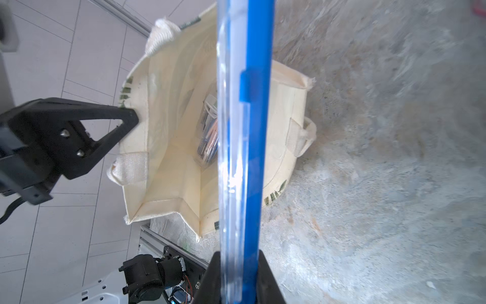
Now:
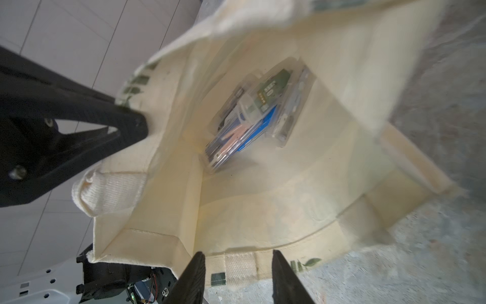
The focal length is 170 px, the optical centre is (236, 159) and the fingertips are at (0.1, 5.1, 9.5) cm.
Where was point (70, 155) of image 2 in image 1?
[102, 143]
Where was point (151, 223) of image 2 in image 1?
[163, 194]
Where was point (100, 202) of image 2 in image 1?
[124, 175]
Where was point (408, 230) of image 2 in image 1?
[353, 139]
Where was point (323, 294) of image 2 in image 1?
[314, 219]
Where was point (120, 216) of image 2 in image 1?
[139, 188]
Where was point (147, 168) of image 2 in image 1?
[146, 148]
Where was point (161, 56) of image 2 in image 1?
[132, 73]
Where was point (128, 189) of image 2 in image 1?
[138, 164]
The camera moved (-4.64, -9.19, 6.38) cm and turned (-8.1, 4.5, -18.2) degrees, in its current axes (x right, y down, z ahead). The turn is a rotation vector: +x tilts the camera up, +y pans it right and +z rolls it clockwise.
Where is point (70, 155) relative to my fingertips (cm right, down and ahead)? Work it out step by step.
Same point in image 1: (102, 143)
Lens distortion: small
Without the rotation = (102, 143) rotated by (8.1, -4.5, 18.2) degrees = (90, 68)
Disparity in y = 68 - 155 = -87 px
Pixels from centre = 68 - 159 = -91 px
Depth = (focal length · move down - pixels from centre · move ahead) / disparity = (170 · (-9.19) - (-91) · 6.38) / (-87) = (-1562.3 - (-580.58)) / (-87) = -981.72 / (-87) = 11.3 cm
Right of the camera = (x - centre x) · depth / focal length = (70 - 236) · 11.3 / 170 = -11.0 cm
Down from the camera = (y - centre y) · depth / focal length = (155 - 159) · 11.3 / 170 = -0.3 cm
Offset = (right, down, depth) - fingertips = (-11.0, -0.3, 11.3) - (0.1, 5.1, 9.5) = (-11.1, -5.4, 1.8) cm
Between the fingers? no
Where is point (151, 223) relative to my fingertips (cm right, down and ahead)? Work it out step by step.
Same point in image 1: (163, 194)
Lens distortion: small
Without the rotation = (163, 194) rotated by (8.1, -4.5, 18.2) degrees = (144, 144)
Disparity in y = 144 - 223 = -79 px
Pixels from centre = 144 - 159 = -15 px
Depth = (focal length · move down - pixels from centre · move ahead) / disparity = (170 · (-9.19) - (-15) · 6.38) / (-79) = (-1562.3 - (-95.7)) / (-79) = -1466.6 / (-79) = 18.6 cm
Right of the camera ≈ -9.2 cm
Down from the camera ≈ 6.5 cm
Offset = (right, down, depth) - fingertips = (-9.2, 6.5, 18.6) - (0.1, 5.1, 9.5) = (-9.3, 1.4, 9.1) cm
Between the fingers? no
